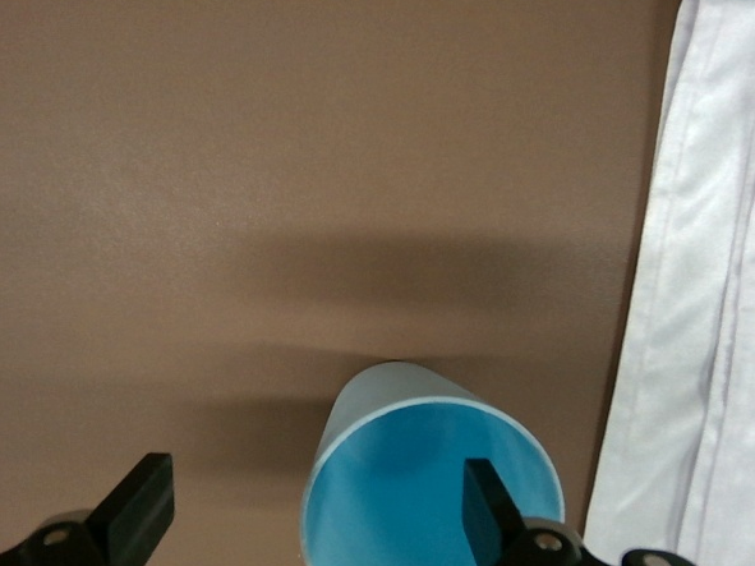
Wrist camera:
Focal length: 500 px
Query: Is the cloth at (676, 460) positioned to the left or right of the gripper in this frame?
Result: Right
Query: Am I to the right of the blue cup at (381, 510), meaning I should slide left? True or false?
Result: False
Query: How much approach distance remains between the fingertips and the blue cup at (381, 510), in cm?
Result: 3.2 cm
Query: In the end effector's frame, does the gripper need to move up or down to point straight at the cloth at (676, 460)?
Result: Down
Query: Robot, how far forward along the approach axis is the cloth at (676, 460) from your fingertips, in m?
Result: 0.064 m
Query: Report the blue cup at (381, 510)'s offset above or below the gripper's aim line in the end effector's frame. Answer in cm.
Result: 2.8 cm down
